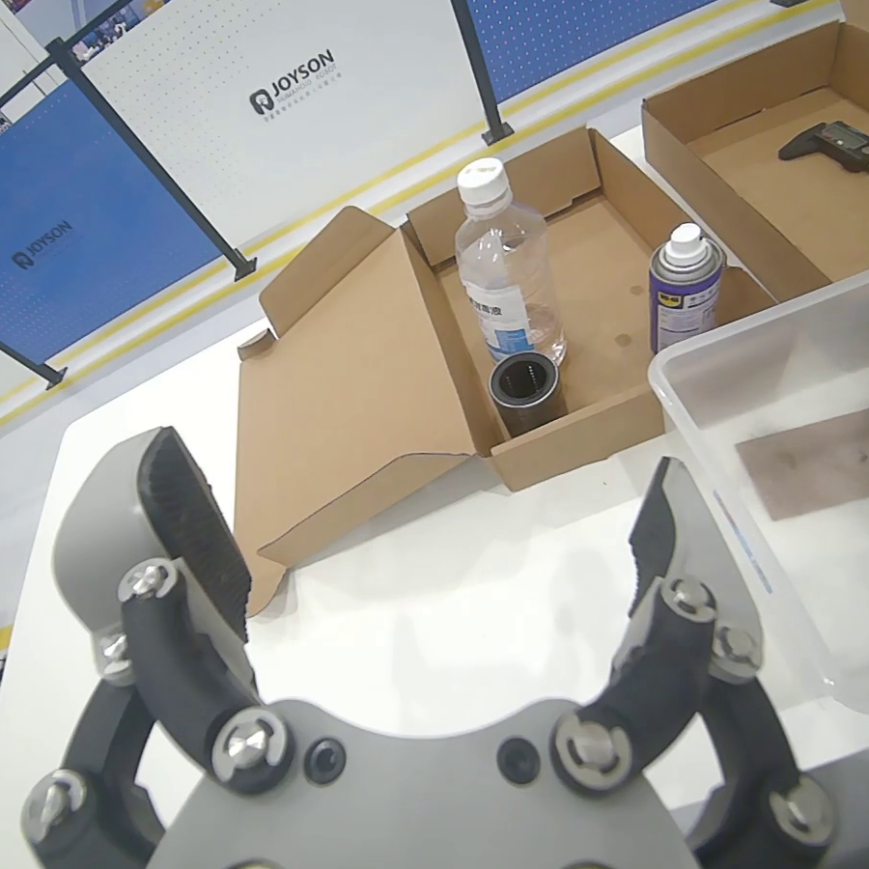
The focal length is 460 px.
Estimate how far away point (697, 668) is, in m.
0.073
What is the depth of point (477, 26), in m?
1.878
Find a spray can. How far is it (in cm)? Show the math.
Location: (686, 270)
Edges: (650, 287), (719, 289)
Span in the image = √((719 - 650)² + (289 - 287)²) = 69 px
True span ≈ 4.4 cm
Depth = focal length × true span / span in the image = 460 × 4.4 / 69 = 29.3 cm
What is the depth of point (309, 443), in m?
0.437
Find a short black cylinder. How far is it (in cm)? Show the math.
Location: (527, 394)
Edges: (495, 403), (559, 376)
Span in the image = √((559 - 495)² + (403 - 376)²) = 69 px
True span ≈ 4.9 cm
Depth = focal length × true span / span in the image = 460 × 4.9 / 69 = 32.7 cm
